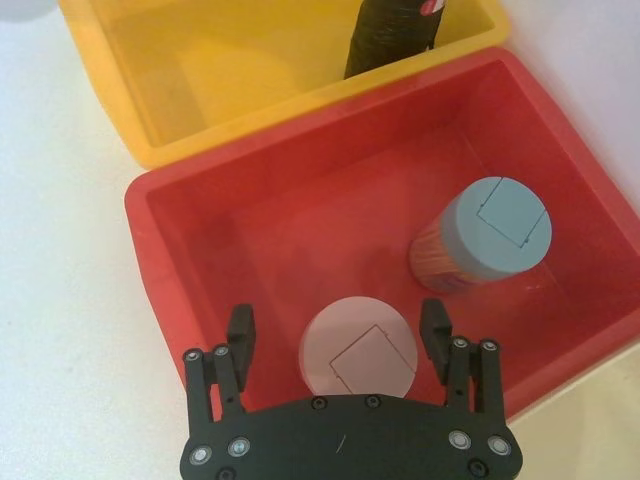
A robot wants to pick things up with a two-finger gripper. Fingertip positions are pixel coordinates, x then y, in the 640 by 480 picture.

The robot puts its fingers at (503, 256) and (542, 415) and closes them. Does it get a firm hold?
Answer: No

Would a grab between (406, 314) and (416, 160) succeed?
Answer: No

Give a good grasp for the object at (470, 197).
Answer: [[439, 187], [510, 296]]

